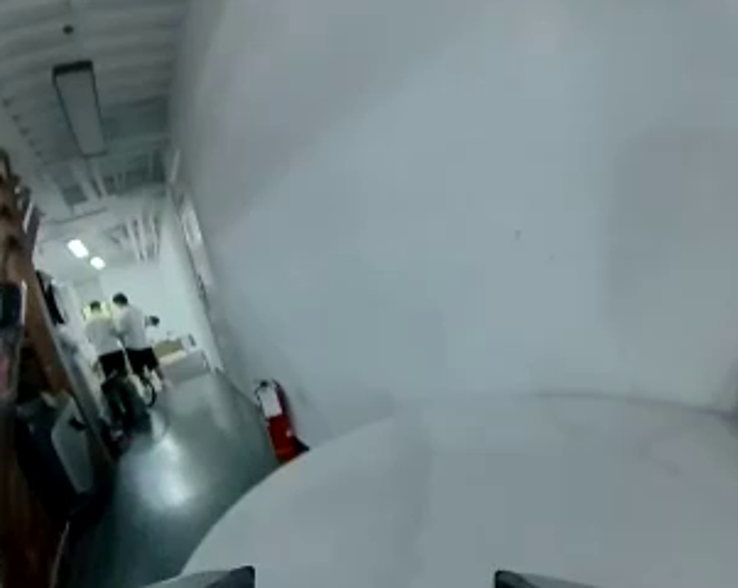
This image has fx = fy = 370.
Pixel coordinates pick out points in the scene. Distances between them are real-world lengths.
- range point 239,82 to point 614,204: 141 centimetres
- range point 209,101 to point 84,145: 131 centimetres
- point 697,376 depth value: 34 centimetres
- 3D dist point 646,434 to point 697,376: 11 centimetres
- distance camera to point 209,101: 173 centimetres
- point 614,204 distance from viewpoint: 41 centimetres
- point 646,434 camera distance: 32 centimetres
